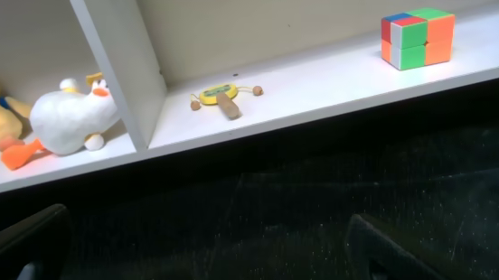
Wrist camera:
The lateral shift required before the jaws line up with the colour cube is 207 mm to the right.
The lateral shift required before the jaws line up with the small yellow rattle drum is 3 mm to the right.
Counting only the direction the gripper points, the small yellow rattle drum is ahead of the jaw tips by 275 mm.
